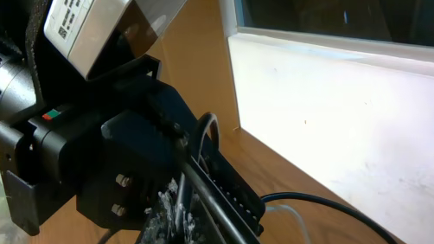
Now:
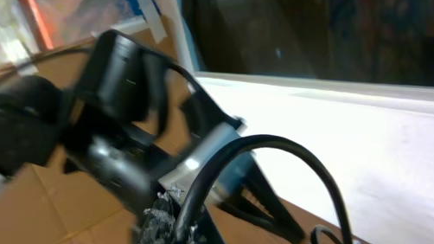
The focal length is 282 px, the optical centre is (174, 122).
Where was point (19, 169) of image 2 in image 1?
moved
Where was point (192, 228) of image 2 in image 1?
on the gripper
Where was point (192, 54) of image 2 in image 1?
[237, 3]
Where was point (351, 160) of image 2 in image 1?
[419, 152]
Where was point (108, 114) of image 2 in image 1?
moved
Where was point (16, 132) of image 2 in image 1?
moved
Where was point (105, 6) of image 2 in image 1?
out of view
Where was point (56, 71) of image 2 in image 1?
hidden
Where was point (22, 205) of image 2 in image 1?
hidden
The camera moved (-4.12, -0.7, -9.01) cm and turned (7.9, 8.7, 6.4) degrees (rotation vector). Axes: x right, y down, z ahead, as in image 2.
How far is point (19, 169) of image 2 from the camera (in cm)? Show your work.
In image 1: it moved, so can't triangulate
Estimated depth ≈ 21.7 cm
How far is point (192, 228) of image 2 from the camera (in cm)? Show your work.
In image 1: it moves with the camera, so can't triangulate
Estimated depth ≈ 7.5 cm
